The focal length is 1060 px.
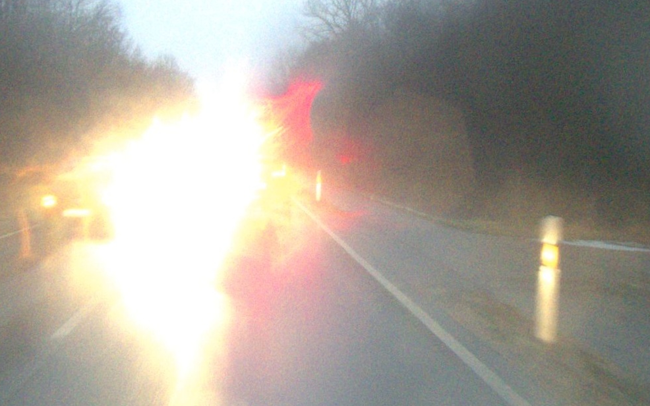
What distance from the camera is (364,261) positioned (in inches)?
642

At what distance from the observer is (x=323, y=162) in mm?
38920

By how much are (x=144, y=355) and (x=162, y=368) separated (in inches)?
16.7

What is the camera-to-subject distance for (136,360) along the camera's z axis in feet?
26.4

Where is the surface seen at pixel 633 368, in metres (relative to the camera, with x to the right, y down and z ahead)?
(2.49, 1.27, 8.78)

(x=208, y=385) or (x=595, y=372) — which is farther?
(x=595, y=372)

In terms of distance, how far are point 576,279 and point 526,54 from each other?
3005 centimetres

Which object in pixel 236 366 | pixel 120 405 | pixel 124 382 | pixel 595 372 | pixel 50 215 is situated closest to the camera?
pixel 120 405

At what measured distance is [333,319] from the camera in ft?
34.8

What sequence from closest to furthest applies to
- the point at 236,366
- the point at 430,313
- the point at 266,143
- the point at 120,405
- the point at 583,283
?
the point at 120,405 < the point at 236,366 < the point at 583,283 < the point at 430,313 < the point at 266,143

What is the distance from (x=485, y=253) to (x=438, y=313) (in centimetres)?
117

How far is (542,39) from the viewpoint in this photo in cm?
3647

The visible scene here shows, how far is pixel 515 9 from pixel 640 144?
6.85 metres

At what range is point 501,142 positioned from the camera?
9629 millimetres

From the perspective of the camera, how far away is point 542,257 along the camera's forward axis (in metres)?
9.58

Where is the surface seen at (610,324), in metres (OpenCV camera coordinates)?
(2.94, 1.19, 11.16)

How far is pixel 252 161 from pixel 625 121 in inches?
451

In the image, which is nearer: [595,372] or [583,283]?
[595,372]

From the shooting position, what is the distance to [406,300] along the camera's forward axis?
11.9 metres

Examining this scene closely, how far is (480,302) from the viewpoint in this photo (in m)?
12.2

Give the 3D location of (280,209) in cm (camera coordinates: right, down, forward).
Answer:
(-102, 15, 2431)

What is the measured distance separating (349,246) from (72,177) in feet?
21.7

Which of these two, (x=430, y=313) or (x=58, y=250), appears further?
(x=58, y=250)
